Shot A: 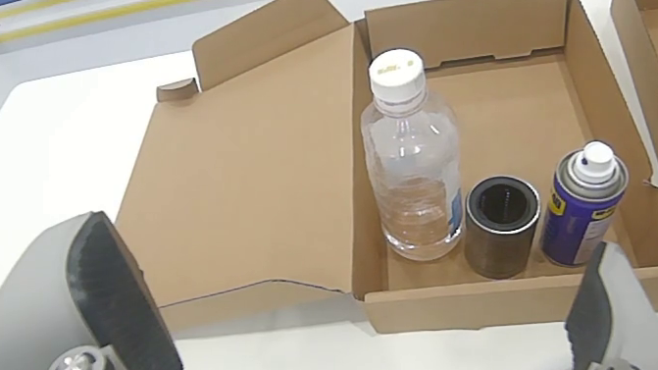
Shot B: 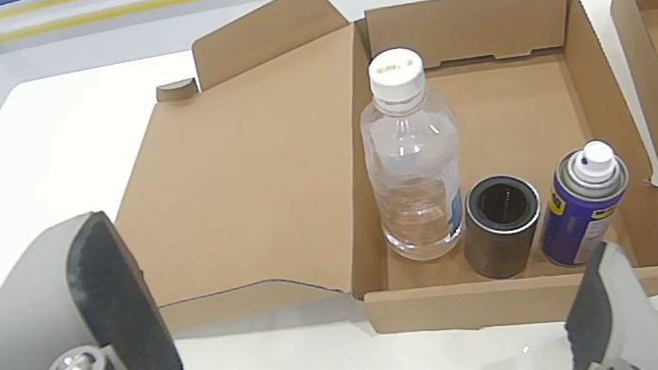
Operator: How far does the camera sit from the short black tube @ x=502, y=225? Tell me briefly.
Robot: It's roughly 31.6 cm from the lens.
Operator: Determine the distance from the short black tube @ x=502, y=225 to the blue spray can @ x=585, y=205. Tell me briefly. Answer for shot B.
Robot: Somewhere around 5.3 cm.
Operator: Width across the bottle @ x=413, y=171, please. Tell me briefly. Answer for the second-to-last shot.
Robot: Somewhere near 6.4 cm.
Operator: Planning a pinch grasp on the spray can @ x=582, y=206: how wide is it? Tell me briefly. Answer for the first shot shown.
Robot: Around 4.3 cm across.
